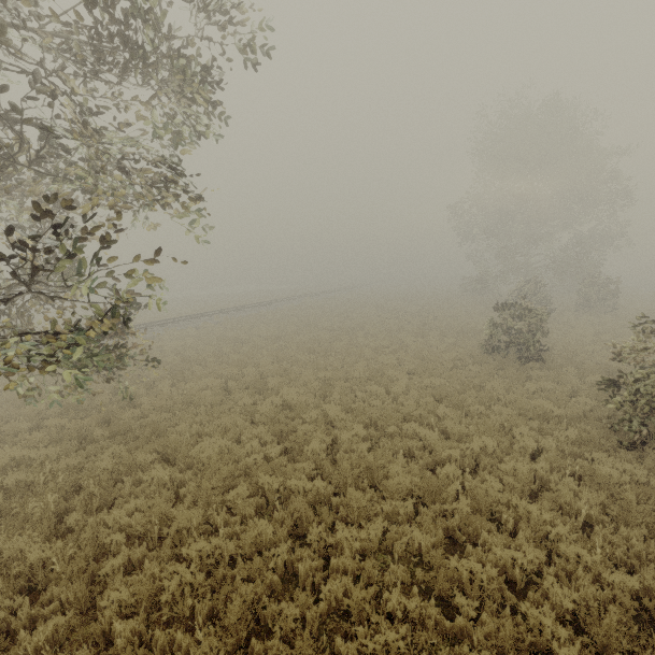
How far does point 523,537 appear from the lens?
18.8ft

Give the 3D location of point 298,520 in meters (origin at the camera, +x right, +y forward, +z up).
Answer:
(-0.54, 6.44, -3.61)

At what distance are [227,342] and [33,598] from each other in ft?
53.3

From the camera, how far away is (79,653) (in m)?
4.67

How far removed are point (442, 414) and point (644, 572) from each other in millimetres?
5351

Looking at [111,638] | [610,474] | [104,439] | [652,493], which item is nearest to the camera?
[111,638]

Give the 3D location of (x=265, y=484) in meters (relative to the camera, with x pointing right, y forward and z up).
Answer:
(-1.34, 7.42, -3.39)

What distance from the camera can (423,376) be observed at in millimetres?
13197

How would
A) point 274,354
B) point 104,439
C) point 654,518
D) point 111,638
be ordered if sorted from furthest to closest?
point 274,354 → point 104,439 → point 654,518 → point 111,638

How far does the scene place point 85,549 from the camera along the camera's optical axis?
5708mm

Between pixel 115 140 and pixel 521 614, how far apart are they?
33.0 ft

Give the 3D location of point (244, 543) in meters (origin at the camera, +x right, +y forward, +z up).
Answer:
(-1.48, 6.19, -3.88)

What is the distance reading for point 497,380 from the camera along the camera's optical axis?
13255 millimetres

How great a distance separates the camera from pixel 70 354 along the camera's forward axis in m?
4.64

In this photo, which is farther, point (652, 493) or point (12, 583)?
point (652, 493)

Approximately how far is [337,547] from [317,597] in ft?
2.77

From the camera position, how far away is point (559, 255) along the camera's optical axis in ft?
102

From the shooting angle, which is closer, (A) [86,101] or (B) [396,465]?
(A) [86,101]

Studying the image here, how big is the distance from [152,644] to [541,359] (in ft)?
48.9

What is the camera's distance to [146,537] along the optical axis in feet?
22.1

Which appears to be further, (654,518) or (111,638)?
(654,518)

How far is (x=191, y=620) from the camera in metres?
5.11
